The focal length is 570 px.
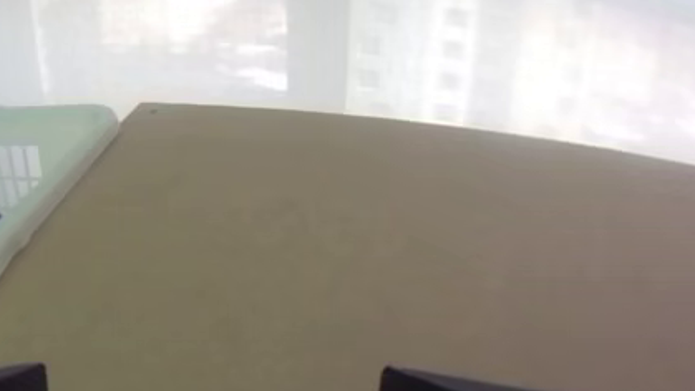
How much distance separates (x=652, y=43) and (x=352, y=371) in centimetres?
72.1

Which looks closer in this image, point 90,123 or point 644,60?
point 90,123

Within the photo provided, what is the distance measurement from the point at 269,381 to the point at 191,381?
0.04 m

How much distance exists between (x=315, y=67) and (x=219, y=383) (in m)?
0.59

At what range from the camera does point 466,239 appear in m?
0.39

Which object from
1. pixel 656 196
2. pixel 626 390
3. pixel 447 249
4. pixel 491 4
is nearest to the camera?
pixel 626 390

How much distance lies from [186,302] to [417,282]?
0.453ft

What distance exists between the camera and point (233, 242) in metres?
0.36

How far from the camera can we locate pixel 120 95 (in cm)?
80.3

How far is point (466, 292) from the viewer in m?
0.34

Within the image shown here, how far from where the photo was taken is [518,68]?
0.78 meters

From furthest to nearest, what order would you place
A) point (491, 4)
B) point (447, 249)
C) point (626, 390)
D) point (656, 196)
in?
point (491, 4) > point (656, 196) > point (447, 249) > point (626, 390)

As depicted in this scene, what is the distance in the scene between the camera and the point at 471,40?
76.0cm

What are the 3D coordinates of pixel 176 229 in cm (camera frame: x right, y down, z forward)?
(-11.4, 2.3, 37.2)

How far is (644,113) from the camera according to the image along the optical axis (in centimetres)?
78.9

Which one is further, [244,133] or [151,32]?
[151,32]

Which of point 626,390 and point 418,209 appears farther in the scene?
point 418,209

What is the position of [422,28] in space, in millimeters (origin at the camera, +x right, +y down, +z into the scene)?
(108, -225, 757)

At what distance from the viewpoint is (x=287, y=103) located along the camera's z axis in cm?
80.6

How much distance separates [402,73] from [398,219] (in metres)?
0.42

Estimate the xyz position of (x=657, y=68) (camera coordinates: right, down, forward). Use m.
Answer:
(0.474, -0.191, 0.755)

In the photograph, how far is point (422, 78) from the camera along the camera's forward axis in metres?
0.79

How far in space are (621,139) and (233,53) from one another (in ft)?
1.95
